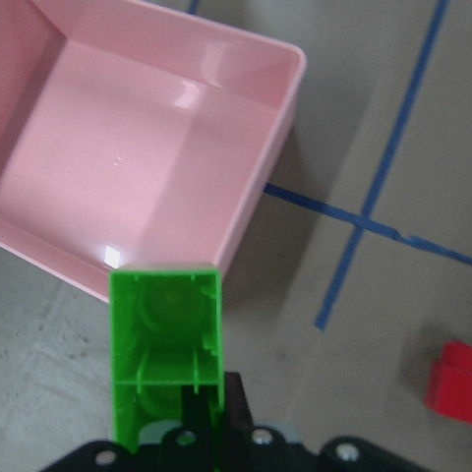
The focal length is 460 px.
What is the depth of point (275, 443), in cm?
11.0
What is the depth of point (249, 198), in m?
0.366
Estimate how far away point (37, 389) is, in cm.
46.3
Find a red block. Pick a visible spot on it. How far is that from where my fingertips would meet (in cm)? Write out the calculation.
Where the fingertips would meet: pixel (210, 400), depth ≈ 16.0 cm
Red block: pixel (455, 393), depth ≈ 34.9 cm
Forward = object depth − fingertip depth = 34.9 − 16.0 = 18.9 cm
Right of the fingertips ≈ 20.2 cm
Down from the fingertips ≈ 6.3 cm
Straight-line distance = √(forward² + right² + down²) = √(18.9² + 20.2² + 6.3²) = 28.4 cm
